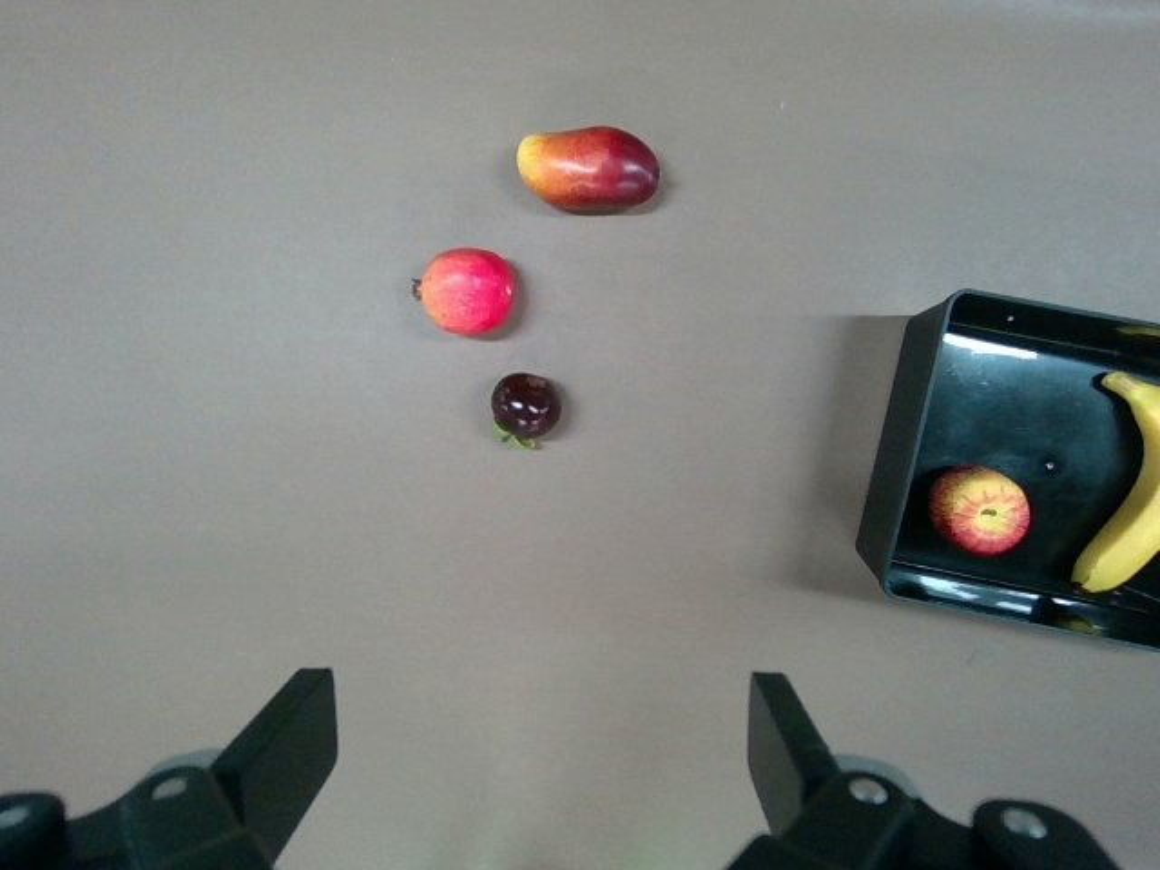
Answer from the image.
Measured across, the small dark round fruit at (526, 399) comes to 6cm.
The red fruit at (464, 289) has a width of 8cm.
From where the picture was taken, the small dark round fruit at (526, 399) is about 60cm away.
